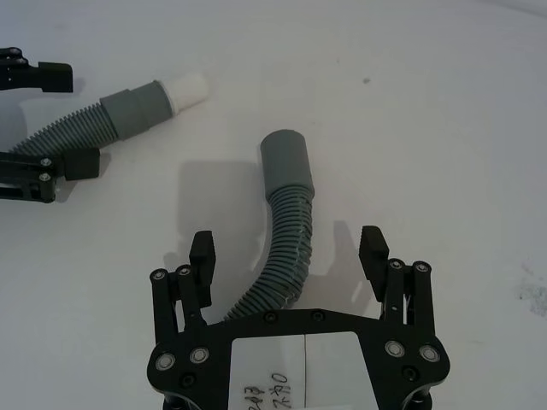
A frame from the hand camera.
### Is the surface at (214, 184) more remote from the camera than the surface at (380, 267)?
Yes

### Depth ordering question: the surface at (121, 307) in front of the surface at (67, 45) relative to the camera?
Yes

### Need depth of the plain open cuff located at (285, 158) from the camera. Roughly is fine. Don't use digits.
Seventeen centimetres

